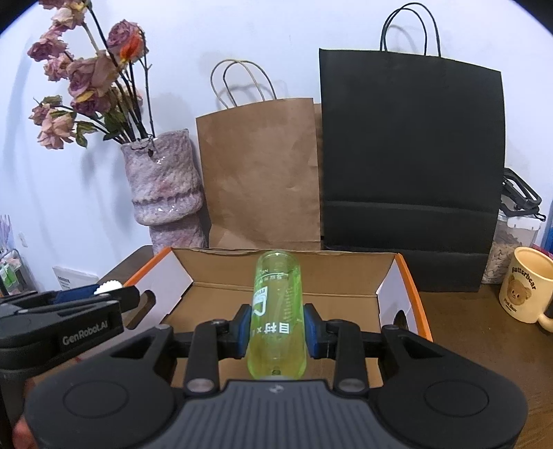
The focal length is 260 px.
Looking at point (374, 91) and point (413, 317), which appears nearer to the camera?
point (413, 317)

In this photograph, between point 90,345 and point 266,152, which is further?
point 266,152

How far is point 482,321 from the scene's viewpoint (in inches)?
9.89

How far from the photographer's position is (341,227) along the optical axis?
1.075 ft

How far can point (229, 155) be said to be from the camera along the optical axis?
0.383 m

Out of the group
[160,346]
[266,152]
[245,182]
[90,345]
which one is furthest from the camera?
[245,182]

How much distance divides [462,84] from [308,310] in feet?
1.048

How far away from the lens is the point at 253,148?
14.20 inches

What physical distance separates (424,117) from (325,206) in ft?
0.572

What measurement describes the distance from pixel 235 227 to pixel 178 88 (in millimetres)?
296

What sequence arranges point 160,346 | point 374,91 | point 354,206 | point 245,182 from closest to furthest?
point 160,346 → point 374,91 → point 354,206 → point 245,182

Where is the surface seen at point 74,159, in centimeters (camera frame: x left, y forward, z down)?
(59.1, 53.7, -26.4)

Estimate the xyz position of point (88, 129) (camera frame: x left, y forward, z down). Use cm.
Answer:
(32.6, 31.7, -20.8)

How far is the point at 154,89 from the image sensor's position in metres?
0.400

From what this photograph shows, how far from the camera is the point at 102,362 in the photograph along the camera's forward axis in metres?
0.056

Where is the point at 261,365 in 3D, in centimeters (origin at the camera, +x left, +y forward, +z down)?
(0.7, 10.7, 5.2)

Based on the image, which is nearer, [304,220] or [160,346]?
[160,346]

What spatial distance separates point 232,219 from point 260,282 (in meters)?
0.296

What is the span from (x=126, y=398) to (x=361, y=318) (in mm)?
293

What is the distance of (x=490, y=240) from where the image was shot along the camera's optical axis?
0.880ft

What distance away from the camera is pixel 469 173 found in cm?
24.5

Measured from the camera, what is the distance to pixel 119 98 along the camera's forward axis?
28.5 cm

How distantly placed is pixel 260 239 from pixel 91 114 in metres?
0.340
